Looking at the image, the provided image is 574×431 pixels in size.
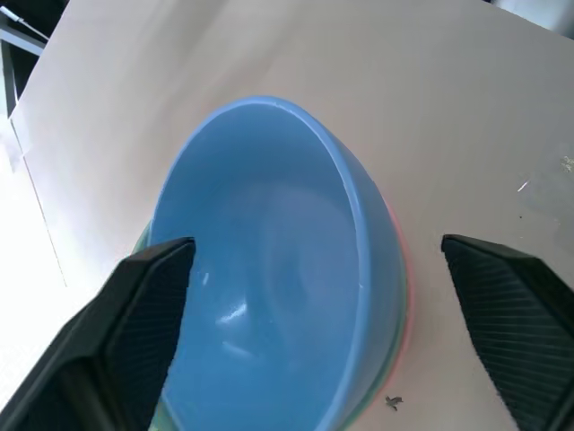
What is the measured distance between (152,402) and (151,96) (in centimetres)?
30.7

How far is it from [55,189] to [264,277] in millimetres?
341

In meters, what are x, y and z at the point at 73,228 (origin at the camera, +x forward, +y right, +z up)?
(0.361, -0.218, -0.011)

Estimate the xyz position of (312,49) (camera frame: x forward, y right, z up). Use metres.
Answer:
(0.228, 0.017, 0.109)

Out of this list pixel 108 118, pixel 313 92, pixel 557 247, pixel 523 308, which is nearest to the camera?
pixel 523 308

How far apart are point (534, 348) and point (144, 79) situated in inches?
14.09

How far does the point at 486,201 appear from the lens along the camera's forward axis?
159 millimetres

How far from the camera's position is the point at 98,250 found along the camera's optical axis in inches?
12.94

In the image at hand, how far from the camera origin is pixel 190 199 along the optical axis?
0.169 metres

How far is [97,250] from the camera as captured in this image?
0.330m

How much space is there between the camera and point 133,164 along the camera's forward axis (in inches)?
12.54

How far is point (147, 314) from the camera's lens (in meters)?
0.068

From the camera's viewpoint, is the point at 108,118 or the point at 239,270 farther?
the point at 108,118

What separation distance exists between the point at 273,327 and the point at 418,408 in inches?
2.88

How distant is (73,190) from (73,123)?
3.37 inches

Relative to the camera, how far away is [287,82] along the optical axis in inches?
9.22

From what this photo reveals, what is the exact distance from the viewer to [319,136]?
0.399 feet

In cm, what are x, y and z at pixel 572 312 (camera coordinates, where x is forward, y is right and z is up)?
(6.1, 5.0, -1.7)

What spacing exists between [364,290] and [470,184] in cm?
11.3

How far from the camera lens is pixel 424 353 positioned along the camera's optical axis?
144 millimetres

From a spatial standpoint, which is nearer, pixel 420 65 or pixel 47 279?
pixel 420 65

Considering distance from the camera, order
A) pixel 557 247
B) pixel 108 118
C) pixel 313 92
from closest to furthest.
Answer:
pixel 557 247, pixel 313 92, pixel 108 118
